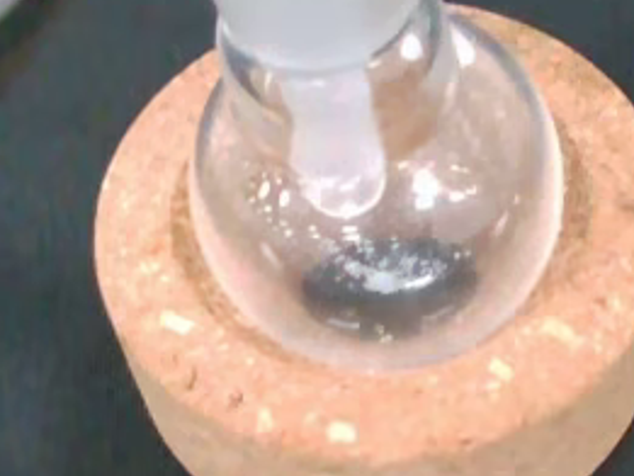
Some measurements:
<question>For this image, determine the depth of pixel (484, 71). In centimeters, please.</question>
<answer>19.6 cm</answer>
<question>Need to know if pixel (30, 171) is further from the camera than pixel (518, 241).</question>
<answer>yes</answer>
<question>Guess how far the bulb near (377, 205) is from the lens. In centimeters, please.</question>
<answer>19.2 cm</answer>
<question>For this photo, is pixel (297, 18) or pixel (564, 178) closer to the camera?</question>
<answer>pixel (297, 18)</answer>
<question>Distance of pixel (552, 355) from the lens? In centimeters, please.</question>
<answer>19.0 cm</answer>
<question>From the bulb near (377, 205), how far is pixel (309, 241)? In centimeters, please.</question>
<answer>1.0 cm</answer>
<question>Report the depth value at pixel (309, 241). In centimeters, please.</question>
<answer>19.5 cm</answer>
